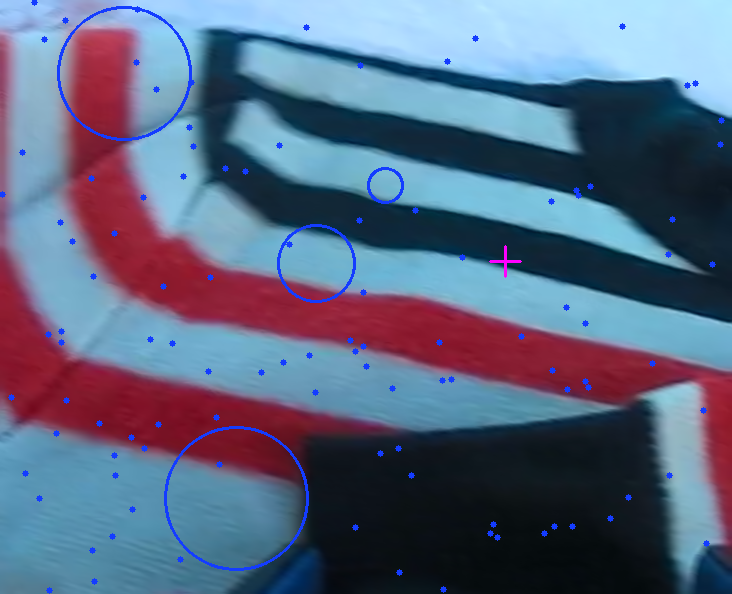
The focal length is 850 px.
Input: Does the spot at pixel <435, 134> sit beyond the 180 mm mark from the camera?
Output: Yes
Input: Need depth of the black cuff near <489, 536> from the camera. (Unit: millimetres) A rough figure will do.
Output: 160
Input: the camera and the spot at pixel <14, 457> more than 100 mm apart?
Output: Yes
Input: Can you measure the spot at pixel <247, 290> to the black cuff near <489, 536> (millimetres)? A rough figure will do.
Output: 84
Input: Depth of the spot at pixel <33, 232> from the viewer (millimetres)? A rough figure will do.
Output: 207
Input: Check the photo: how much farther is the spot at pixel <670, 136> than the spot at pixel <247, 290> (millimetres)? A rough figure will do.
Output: 68
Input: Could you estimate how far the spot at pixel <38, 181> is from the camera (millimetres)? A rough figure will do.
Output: 221
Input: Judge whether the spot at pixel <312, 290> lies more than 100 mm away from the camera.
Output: Yes
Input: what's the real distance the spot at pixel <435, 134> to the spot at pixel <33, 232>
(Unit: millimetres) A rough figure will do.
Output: 124
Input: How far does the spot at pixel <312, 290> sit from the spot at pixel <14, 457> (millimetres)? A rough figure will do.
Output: 83
